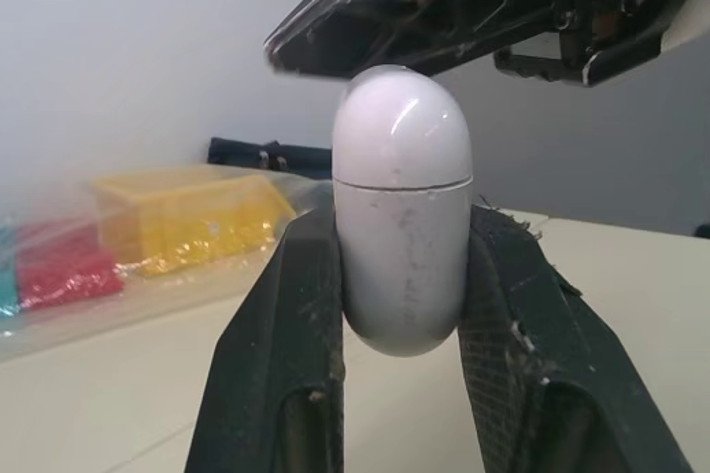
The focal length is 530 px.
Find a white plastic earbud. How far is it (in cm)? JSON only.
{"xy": [400, 135], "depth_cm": 7.3}
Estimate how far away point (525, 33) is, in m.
0.12
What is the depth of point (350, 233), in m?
0.08
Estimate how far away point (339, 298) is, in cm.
7.0
